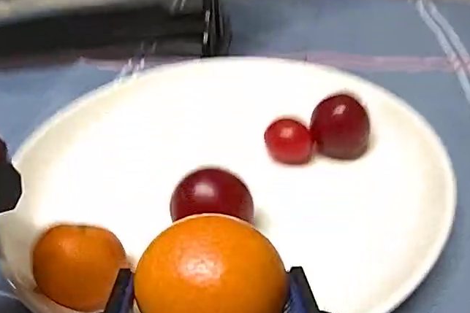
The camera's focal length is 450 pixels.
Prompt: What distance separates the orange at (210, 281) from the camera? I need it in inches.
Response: 3.9 in.

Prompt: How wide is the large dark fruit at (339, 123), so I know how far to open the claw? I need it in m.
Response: 0.037 m.

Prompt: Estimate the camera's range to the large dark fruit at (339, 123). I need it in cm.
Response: 26.2 cm.

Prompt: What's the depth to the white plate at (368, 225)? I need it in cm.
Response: 22.8 cm.

